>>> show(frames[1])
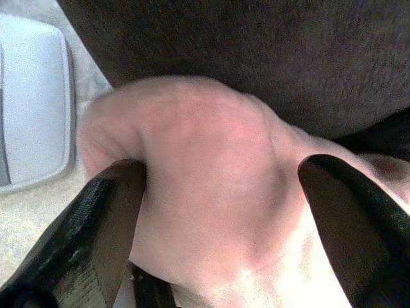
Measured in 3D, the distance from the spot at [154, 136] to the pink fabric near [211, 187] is 0.027m.
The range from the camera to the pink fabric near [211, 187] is 0.092m.
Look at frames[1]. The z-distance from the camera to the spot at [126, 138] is 0.094m.
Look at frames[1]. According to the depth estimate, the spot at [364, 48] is 0.109m from the camera.
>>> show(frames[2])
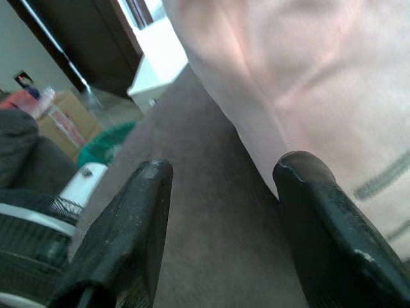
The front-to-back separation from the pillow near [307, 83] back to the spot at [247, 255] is 0.115m.
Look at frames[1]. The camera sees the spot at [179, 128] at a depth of 0.088m.
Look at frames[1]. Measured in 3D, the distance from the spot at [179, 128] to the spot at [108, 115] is 0.029m.
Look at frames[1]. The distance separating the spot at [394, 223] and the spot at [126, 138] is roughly 0.084m.
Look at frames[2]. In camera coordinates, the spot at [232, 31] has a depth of 0.132m.
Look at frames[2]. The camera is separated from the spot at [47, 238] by 0.469m.
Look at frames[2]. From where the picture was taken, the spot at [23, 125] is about 0.599m away.
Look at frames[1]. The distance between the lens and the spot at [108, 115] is 0.096m.
